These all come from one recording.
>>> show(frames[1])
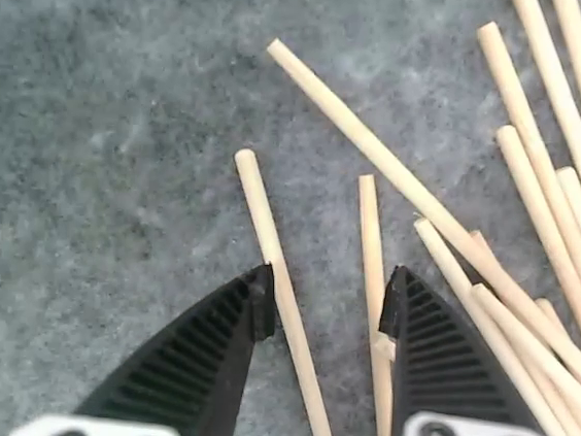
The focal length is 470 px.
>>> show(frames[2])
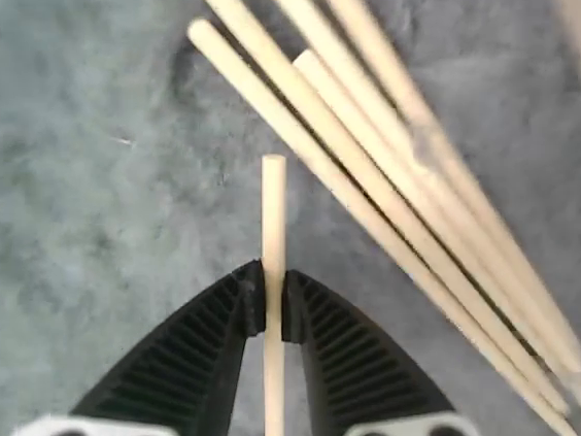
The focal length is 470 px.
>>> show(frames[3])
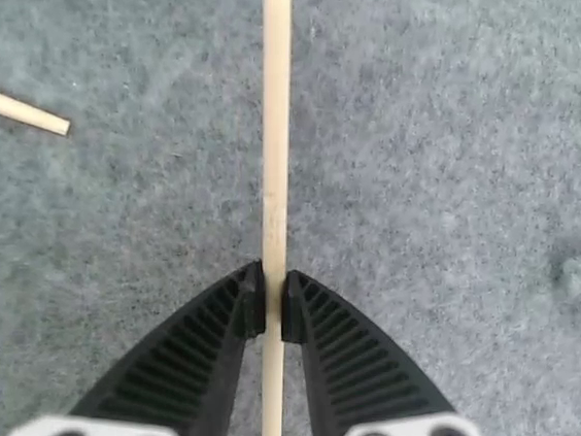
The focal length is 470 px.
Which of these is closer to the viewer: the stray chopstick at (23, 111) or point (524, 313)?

stray chopstick at (23, 111)

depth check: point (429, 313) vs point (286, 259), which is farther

point (429, 313)

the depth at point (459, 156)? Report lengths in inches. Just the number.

8.1

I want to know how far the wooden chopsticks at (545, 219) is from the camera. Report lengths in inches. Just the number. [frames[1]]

5.9

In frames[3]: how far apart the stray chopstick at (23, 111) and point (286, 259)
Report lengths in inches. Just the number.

3.7

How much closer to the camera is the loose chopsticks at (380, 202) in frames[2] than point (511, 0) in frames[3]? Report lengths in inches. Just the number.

3.5

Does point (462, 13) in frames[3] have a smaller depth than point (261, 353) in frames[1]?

no

